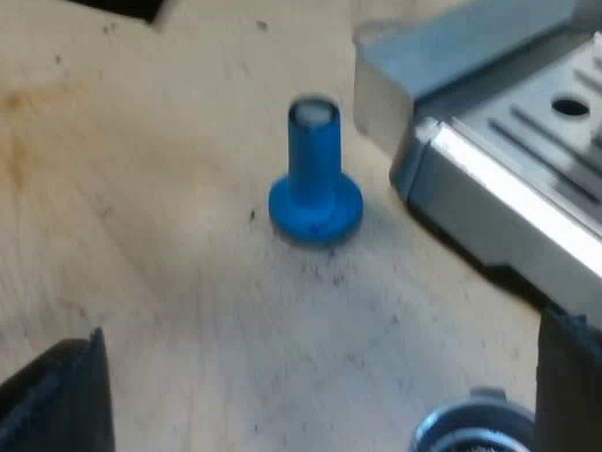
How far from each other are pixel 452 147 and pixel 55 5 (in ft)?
1.129

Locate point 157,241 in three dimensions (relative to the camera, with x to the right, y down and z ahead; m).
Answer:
(-0.076, 0.008, 0.375)

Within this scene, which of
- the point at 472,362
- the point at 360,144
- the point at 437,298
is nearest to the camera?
the point at 472,362

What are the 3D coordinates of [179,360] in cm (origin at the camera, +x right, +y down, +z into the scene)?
(-5.6, 6.2, 32.7)

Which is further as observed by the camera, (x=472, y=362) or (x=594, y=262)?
(x=472, y=362)

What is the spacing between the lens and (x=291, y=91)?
0.458 metres

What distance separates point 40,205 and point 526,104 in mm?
265

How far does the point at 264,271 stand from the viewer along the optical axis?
1.181ft

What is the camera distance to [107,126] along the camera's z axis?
439 millimetres

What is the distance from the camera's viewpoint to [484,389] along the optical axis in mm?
312

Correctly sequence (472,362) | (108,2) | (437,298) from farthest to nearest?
(437,298), (472,362), (108,2)

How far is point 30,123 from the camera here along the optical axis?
44.2 cm

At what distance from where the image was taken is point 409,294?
0.348 m

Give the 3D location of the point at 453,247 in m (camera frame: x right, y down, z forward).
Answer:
(0.080, 0.011, 0.368)

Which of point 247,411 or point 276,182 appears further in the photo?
point 276,182

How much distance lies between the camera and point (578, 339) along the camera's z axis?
9.5 cm

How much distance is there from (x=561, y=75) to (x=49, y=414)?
1.139 ft

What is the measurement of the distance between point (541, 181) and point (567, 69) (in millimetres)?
90

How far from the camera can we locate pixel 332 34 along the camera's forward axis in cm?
50.1

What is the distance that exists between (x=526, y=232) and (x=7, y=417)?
271 mm

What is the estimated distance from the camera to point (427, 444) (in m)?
0.264

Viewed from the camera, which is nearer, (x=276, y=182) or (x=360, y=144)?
(x=276, y=182)

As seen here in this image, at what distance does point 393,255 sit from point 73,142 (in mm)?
207
